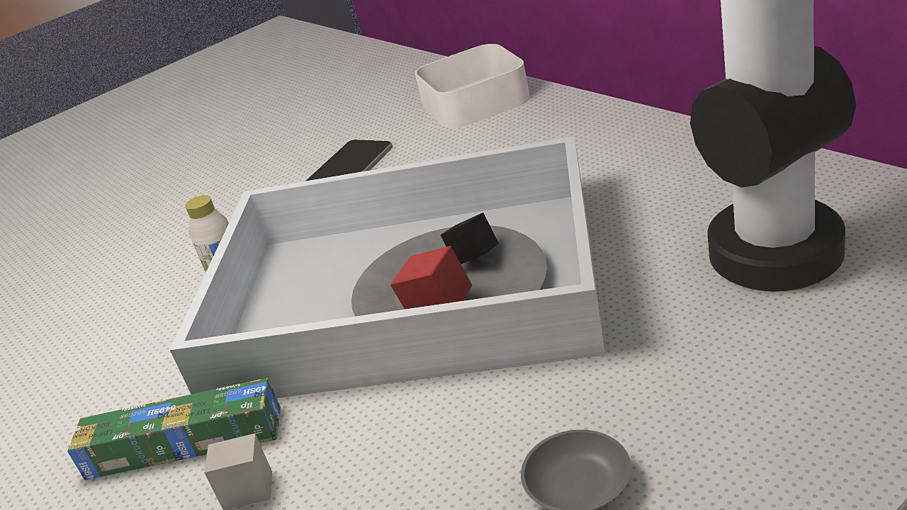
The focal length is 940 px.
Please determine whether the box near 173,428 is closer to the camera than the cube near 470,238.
yes

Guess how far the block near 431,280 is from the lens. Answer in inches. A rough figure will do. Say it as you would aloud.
thirty-six inches

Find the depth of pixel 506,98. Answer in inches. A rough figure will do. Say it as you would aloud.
fifty-three inches

